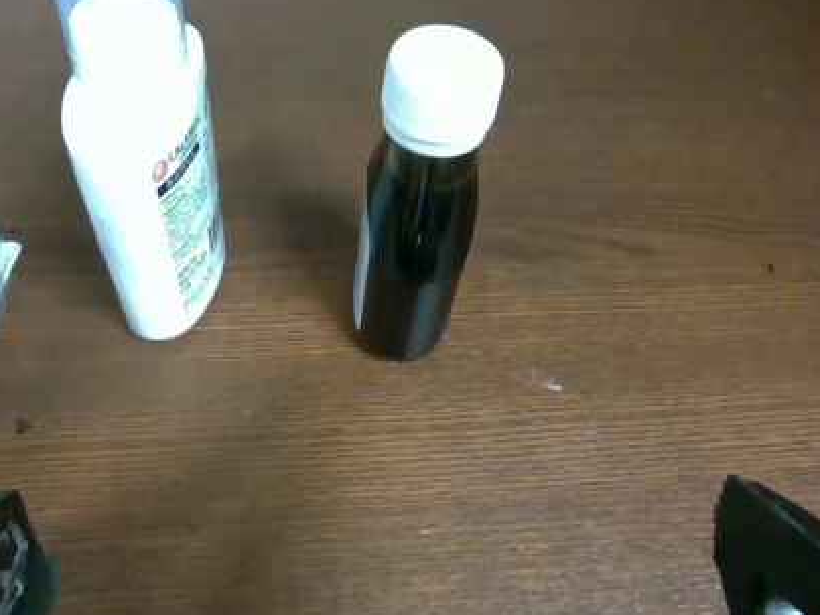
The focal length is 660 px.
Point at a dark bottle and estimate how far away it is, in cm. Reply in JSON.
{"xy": [445, 72], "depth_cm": 16.3}
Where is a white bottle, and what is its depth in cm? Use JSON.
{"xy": [134, 114], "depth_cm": 16.8}
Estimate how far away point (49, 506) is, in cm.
20.1
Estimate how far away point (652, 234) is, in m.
0.287
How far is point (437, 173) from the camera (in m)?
0.175
